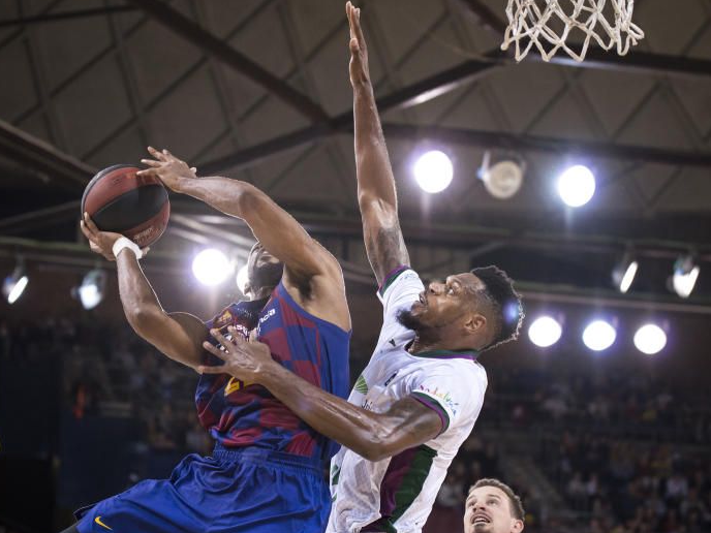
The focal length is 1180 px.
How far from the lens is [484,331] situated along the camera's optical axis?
5088 mm

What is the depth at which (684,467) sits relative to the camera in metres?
22.4

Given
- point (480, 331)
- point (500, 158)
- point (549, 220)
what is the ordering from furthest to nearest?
point (549, 220)
point (500, 158)
point (480, 331)

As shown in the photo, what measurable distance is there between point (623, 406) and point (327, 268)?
19.9 metres

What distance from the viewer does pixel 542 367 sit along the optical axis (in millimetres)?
25047

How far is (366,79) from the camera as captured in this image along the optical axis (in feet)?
18.5

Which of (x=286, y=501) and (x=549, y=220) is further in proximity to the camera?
(x=549, y=220)

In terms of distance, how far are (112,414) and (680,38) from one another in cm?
1094

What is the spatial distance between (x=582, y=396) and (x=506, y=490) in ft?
56.3

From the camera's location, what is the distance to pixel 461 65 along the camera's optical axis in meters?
11.4

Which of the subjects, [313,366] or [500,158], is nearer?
[313,366]

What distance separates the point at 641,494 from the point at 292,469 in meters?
17.6

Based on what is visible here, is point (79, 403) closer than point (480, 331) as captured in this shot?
No

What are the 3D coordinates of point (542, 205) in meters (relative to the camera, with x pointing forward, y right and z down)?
(20.72, 3.28, -1.08)

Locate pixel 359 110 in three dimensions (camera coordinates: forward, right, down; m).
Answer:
(5.58, 0.02, -0.74)

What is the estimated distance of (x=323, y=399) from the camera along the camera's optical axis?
14.1 ft

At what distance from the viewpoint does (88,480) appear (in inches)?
719

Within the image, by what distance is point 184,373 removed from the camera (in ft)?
68.7

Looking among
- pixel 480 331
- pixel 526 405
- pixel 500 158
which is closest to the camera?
pixel 480 331

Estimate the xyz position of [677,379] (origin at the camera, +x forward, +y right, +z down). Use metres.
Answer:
(25.70, 7.04, 2.47)

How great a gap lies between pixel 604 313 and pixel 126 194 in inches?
558

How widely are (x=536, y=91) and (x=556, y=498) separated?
726 centimetres

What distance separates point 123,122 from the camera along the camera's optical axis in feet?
60.8
